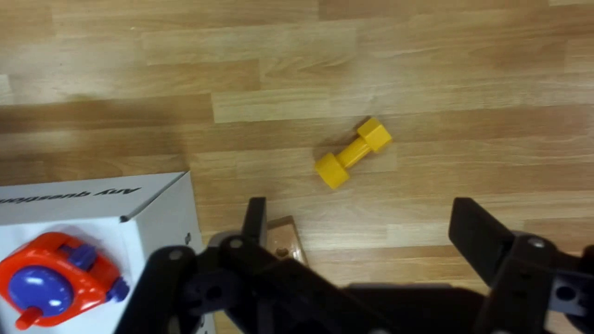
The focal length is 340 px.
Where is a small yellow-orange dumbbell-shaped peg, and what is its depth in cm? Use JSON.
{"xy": [355, 152], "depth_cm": 29.8}
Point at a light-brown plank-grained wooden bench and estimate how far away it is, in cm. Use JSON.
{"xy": [440, 70], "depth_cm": 30.0}
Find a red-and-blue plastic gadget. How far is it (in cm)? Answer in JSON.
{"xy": [83, 285], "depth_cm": 20.1}
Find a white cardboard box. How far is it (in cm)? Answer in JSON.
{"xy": [171, 218], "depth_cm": 27.5}
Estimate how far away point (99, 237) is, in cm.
22.2
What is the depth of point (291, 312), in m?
0.085
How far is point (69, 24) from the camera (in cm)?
29.7
